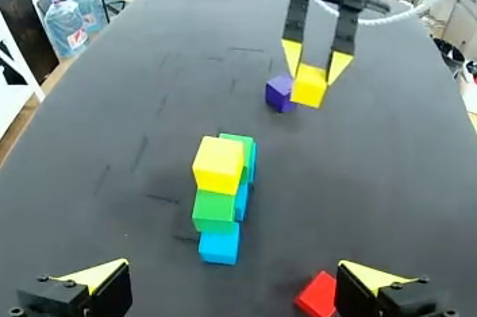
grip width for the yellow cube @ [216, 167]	3.4 centimetres
